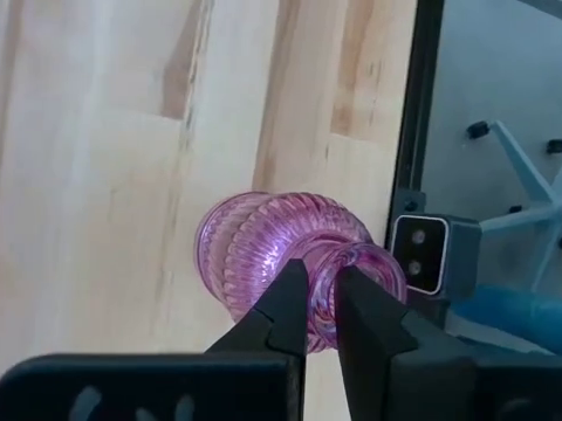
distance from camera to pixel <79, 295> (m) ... 0.196
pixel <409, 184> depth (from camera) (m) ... 0.256
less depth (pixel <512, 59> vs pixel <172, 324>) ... pixel <172, 324>
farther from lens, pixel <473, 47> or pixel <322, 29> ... pixel <473, 47>
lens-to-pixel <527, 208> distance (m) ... 1.258
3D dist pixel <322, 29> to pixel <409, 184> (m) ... 0.115
